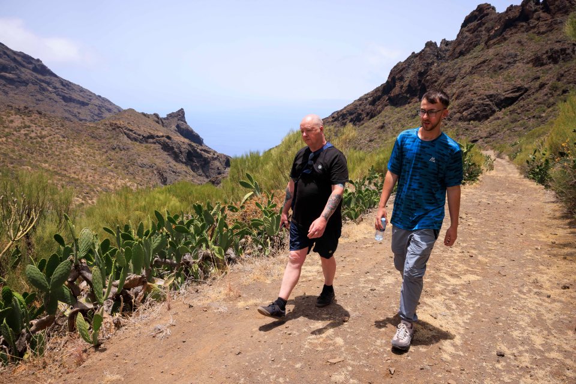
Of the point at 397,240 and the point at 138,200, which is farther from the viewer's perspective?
the point at 138,200

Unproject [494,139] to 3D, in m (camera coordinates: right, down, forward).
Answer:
(22.51, -5.72, 40.81)

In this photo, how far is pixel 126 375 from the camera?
9.16 ft

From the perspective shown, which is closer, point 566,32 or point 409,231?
point 409,231

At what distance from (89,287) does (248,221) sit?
2.83 meters

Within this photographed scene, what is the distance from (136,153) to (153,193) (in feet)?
167

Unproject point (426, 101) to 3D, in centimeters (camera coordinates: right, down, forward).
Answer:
(98, -64, 267)

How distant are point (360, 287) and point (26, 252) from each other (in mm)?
3675

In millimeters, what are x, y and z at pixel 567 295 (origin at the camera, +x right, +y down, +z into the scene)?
(2885, 1069, 3871)

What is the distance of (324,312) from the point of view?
134 inches

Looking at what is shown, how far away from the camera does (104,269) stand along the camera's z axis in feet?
11.9

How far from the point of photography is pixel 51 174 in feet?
22.3

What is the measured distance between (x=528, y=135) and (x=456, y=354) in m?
32.8

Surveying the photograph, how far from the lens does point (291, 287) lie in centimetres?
318

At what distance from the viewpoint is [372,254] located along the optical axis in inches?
205

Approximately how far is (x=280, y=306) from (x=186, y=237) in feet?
7.01

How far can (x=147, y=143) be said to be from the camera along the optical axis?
63.7m

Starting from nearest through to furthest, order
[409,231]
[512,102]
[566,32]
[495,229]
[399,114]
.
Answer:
[409,231] → [495,229] → [566,32] → [512,102] → [399,114]

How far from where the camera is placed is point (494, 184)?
1123 centimetres

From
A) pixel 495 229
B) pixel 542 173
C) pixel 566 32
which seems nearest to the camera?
pixel 495 229

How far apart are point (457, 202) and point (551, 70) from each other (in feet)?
177

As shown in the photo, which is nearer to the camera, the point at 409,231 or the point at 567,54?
the point at 409,231

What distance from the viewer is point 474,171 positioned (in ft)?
36.8
